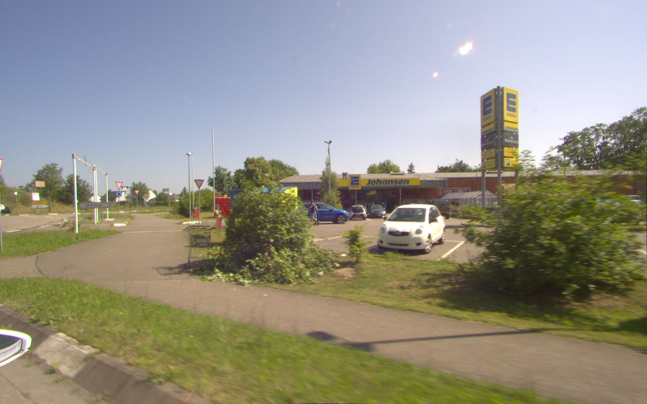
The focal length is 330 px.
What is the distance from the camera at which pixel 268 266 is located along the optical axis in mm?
7765

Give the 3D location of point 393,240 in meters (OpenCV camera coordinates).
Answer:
(2.26, 1.01, 10.73)

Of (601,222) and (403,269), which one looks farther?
(403,269)

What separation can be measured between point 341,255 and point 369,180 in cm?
3817

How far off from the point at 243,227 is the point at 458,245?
331 inches

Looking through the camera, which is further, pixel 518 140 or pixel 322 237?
pixel 518 140

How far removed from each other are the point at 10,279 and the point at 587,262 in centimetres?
1118

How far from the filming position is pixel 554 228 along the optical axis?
6.11m

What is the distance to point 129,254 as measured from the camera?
1094cm

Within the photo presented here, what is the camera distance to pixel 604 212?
5.82 metres

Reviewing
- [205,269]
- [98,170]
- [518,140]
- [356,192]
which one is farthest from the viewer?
[356,192]

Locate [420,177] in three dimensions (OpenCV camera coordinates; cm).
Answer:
(1670, -514, 5733)

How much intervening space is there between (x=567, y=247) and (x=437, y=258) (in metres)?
4.31

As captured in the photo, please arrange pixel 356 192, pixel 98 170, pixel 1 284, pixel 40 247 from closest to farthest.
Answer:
pixel 1 284 → pixel 40 247 → pixel 98 170 → pixel 356 192

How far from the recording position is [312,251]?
11.0 metres

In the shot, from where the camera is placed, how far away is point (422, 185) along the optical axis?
4803 centimetres

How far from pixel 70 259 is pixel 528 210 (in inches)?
473

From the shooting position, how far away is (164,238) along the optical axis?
15.4 meters

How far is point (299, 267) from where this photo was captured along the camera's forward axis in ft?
27.4

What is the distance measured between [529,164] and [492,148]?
15.8 meters

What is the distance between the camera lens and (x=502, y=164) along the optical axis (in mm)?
19667

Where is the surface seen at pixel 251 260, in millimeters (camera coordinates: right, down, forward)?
(-1744, 1209, 7926)
